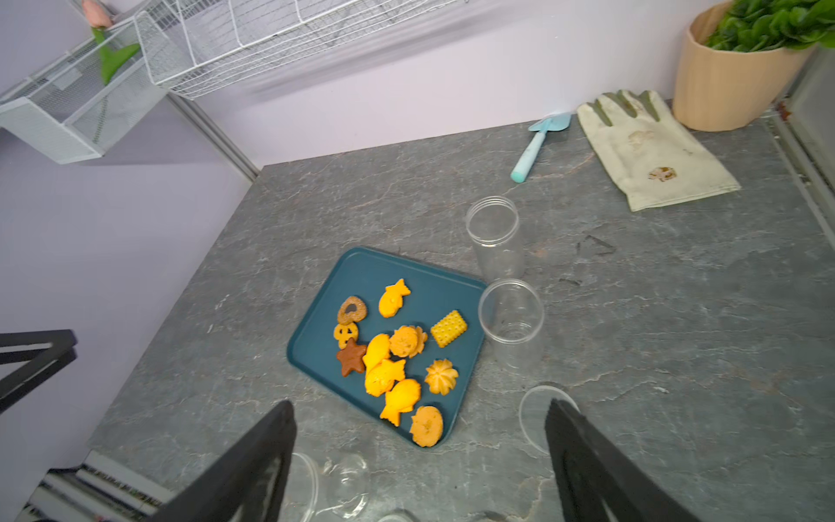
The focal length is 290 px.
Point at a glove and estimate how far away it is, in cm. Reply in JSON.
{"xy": [659, 165], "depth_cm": 45.4}
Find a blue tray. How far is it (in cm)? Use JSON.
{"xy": [366, 269], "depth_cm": 54.8}
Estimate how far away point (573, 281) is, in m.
0.414
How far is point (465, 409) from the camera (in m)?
0.371
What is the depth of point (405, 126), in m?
0.682
